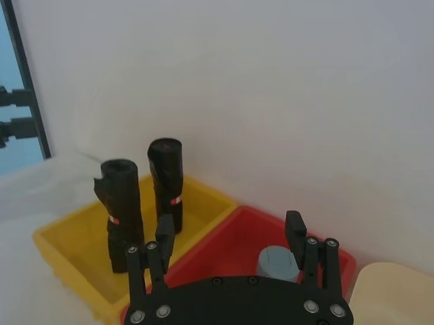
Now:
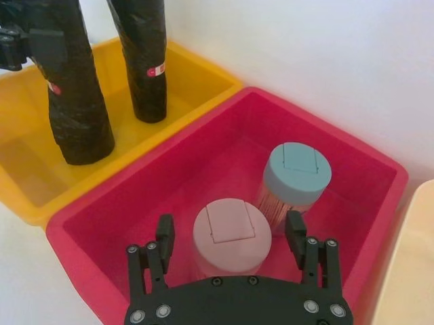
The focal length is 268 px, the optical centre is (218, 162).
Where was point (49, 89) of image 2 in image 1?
[110, 221]
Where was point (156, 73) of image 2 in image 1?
[176, 202]
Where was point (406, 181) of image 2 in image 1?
[355, 266]
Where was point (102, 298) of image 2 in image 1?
out of view
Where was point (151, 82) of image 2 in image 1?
[173, 207]
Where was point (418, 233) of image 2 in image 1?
[379, 308]
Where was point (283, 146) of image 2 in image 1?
[267, 249]
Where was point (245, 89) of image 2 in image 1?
[239, 207]
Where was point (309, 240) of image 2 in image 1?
on the gripper
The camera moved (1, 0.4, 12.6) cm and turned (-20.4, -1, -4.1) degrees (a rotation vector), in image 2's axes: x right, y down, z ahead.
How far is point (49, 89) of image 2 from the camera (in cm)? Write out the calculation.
Match in image 1: (110, 221)
Lens distortion: small
With the camera's turn undone = (110, 221) rotated by (20.4, 1, 4.1) degrees = (116, 117)
Disparity in x = 116 − 49 = 67 px
Pixels from centre = 116 − 218 = -102 px
Depth = (focal length × move right − pixels from centre × move ahead) / disparity = (268 × 1 − (-102) × 12.6) / 67 = (268 − (-1285.2)) / 67 = 1553.2 / 67 = 23.2 cm
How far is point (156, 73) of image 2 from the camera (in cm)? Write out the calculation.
Match in image 1: (176, 202)
Lens distortion: small
With the camera's turn undone = (176, 202) rotated by (20.4, 1, 4.1) degrees = (181, 103)
Disparity in y = 103 − 73 = 30 px
Pixels from centre = 103 − 162 = -59 px
Depth = (focal length × move down − pixels from centre × move ahead) / disparity = (268 × 0.4 − (-59) × 12.6) / 30 = (107.2 − (-743.4)) / 30 = 850.6 / 30 = 28.4 cm
